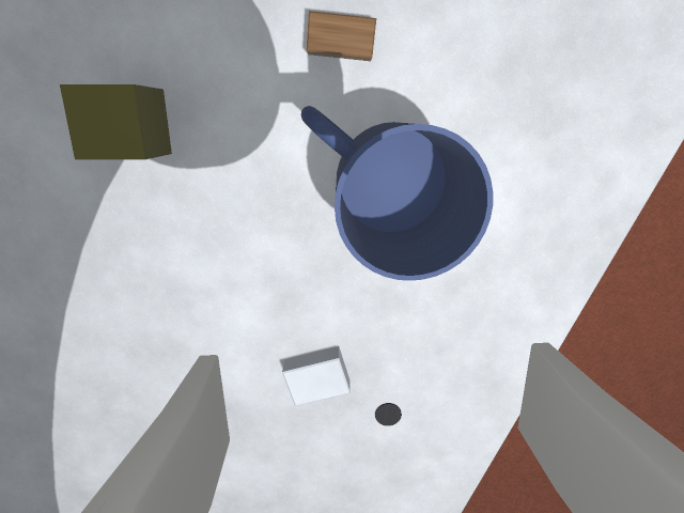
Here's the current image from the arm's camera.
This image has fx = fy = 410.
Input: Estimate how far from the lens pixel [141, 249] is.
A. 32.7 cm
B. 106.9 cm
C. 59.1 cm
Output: A
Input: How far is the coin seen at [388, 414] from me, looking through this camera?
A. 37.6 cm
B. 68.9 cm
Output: A
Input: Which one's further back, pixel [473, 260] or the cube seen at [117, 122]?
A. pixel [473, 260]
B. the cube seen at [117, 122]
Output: A
